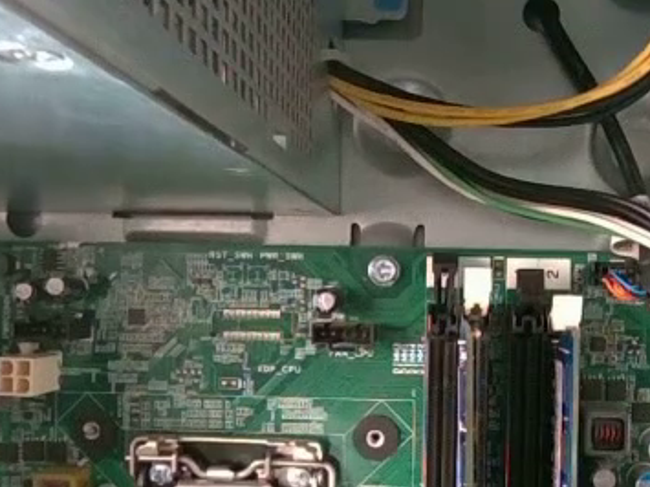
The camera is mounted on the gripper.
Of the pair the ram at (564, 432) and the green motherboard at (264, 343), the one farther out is the green motherboard.
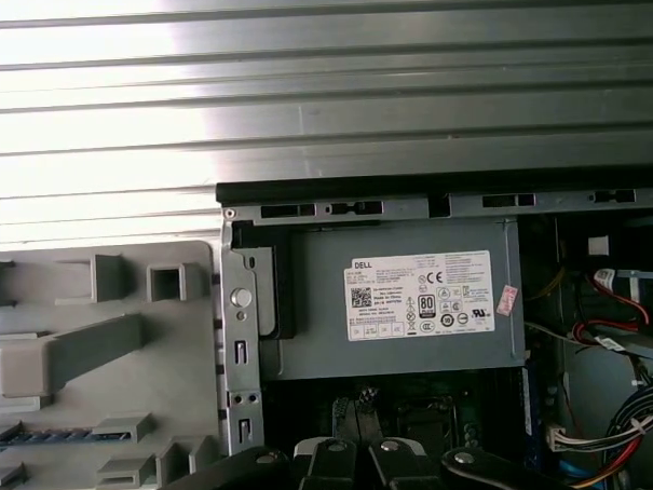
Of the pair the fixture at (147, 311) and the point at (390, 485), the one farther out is the fixture at (147, 311).
